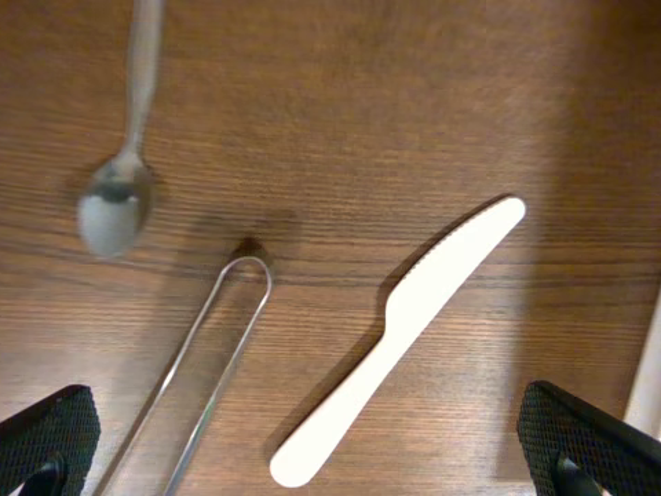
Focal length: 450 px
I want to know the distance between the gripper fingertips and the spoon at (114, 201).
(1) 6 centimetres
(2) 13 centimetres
(2) 13 centimetres
